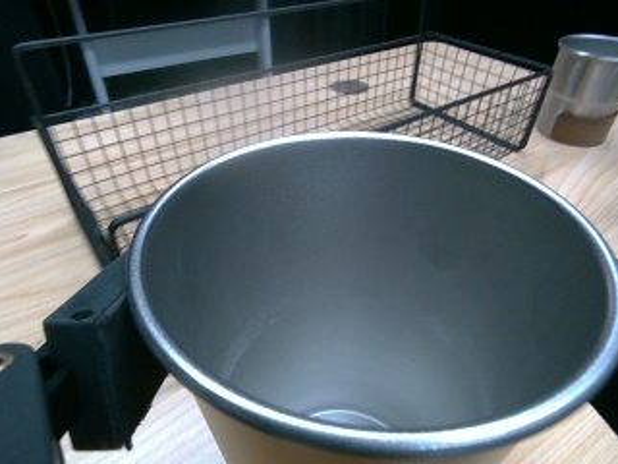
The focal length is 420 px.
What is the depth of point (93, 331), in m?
0.062
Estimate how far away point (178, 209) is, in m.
0.084
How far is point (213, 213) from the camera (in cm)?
9.3
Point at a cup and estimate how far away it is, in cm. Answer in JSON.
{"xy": [599, 60], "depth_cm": 36.4}
